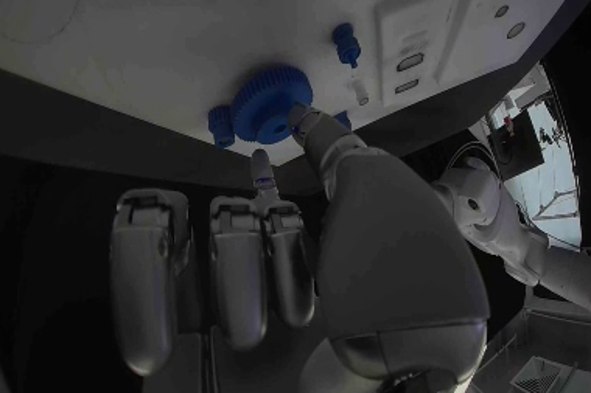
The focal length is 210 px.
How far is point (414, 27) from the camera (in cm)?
11.6
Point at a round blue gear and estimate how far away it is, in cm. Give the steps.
Location: (260, 107)
Opposite edges: (245, 141), (293, 68)
Size in pixels = √((293 − 245)² + (141 − 68)²) = 87 px
Actual size ≈ 5.6 cm
Distance = focal length × actual size / size in pixels = 210 × 5.6 / 87 = 13.5 cm
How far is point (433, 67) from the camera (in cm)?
17.1
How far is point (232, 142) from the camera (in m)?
0.148
